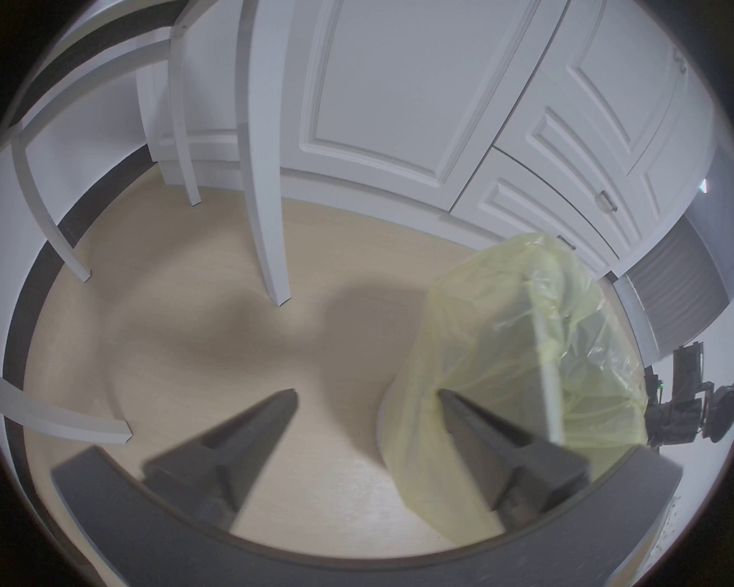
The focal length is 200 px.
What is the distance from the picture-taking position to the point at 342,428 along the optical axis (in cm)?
22.7

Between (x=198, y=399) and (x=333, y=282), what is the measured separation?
27.5 centimetres

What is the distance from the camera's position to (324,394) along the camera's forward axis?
0.246 meters

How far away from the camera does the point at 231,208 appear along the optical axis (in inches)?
15.11

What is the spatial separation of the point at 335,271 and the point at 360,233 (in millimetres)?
131

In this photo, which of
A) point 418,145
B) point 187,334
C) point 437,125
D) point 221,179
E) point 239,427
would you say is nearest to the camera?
point 239,427

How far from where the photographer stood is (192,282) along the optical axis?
0.270 meters

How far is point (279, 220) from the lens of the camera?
7.19 inches

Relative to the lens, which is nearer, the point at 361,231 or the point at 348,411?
the point at 348,411

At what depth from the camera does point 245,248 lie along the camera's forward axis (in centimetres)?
33.3

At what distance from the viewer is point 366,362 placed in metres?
0.284

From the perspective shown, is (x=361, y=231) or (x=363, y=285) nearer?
(x=363, y=285)

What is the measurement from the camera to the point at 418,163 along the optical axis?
0.349 metres

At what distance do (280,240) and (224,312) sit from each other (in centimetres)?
16.1

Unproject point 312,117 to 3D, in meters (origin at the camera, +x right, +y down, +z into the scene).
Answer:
(-0.100, -0.326, 0.284)

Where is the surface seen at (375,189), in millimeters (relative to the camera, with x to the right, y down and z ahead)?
(21, -235, 414)

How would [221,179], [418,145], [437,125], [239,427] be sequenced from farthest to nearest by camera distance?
[221,179] > [418,145] > [437,125] > [239,427]

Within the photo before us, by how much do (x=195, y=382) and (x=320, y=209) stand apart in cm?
42.3

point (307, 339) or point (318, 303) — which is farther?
point (318, 303)

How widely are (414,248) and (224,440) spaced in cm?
46.6

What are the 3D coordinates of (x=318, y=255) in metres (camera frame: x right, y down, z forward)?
(-0.092, -0.075, 0.371)

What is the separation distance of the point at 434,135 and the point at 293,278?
14.51 inches

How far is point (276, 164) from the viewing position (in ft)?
0.441
